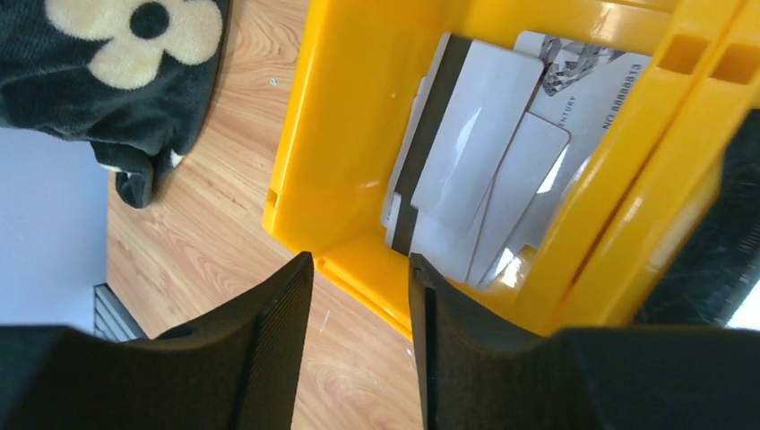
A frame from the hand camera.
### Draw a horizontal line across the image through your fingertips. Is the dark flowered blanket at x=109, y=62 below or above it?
Above

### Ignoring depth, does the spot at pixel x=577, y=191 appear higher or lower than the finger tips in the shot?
Higher

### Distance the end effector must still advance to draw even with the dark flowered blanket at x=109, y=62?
157 millimeters

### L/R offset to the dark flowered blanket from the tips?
Left 171 millimeters

